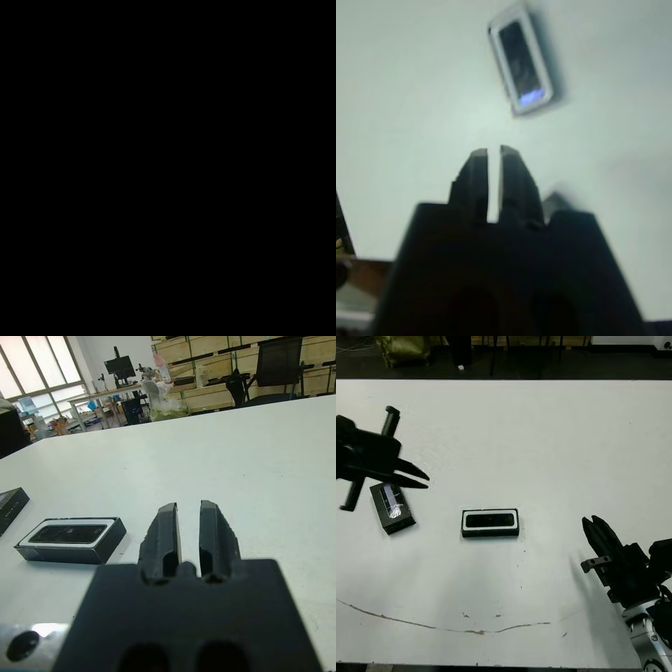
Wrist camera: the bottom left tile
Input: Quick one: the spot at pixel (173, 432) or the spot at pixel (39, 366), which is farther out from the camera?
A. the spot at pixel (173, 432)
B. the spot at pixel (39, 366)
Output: B. the spot at pixel (39, 366)
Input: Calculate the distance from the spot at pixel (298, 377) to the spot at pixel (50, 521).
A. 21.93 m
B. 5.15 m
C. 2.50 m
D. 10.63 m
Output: C. 2.50 m
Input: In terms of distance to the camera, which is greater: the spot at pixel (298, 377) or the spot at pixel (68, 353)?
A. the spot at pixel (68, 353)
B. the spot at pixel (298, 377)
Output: A. the spot at pixel (68, 353)
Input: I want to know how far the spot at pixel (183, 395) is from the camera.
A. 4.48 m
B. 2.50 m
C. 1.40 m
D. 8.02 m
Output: B. 2.50 m
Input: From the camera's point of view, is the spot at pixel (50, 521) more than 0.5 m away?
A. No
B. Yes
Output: A. No
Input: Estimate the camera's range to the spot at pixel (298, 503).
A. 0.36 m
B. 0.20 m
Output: B. 0.20 m
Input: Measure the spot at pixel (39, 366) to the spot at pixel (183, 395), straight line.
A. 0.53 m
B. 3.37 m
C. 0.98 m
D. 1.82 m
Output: B. 3.37 m
